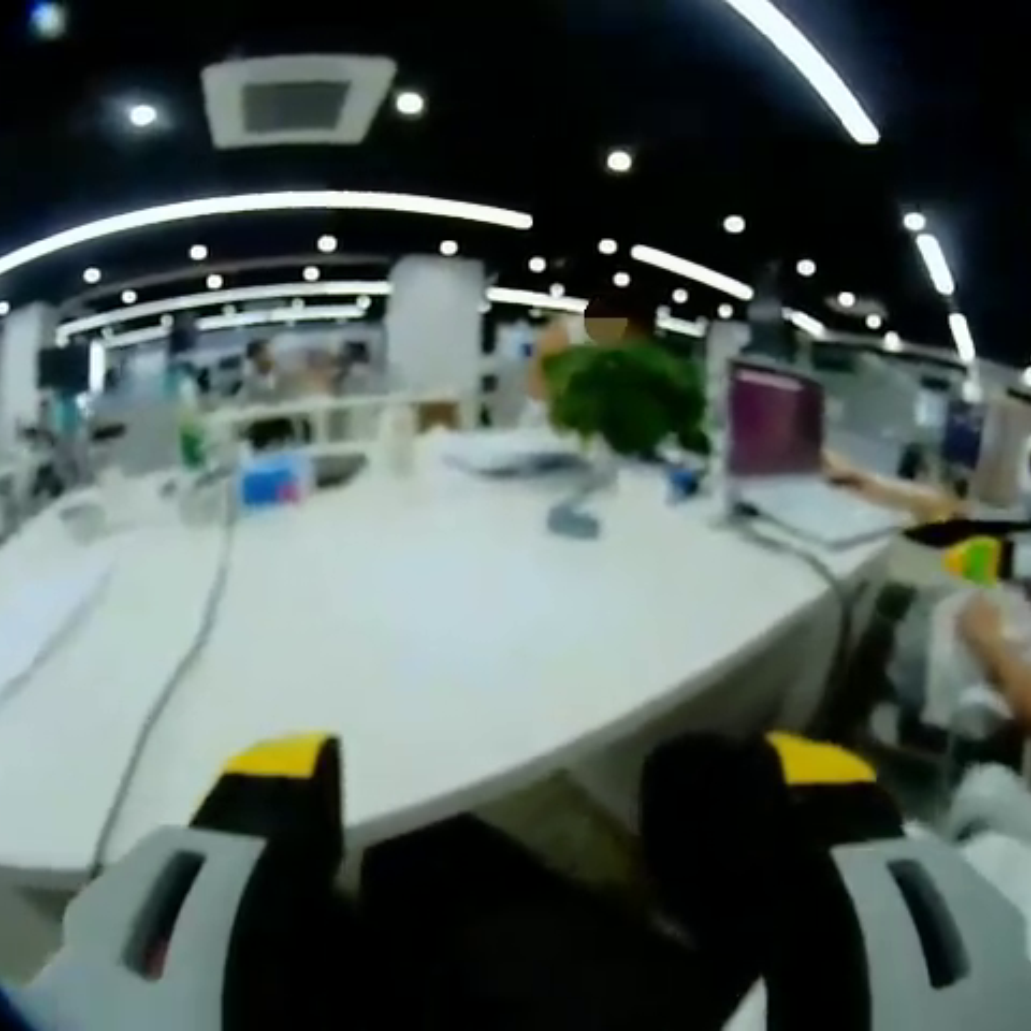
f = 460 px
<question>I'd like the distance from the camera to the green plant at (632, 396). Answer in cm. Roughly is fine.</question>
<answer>74 cm.</answer>
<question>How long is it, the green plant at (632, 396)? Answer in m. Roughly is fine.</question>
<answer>0.28 m.</answer>
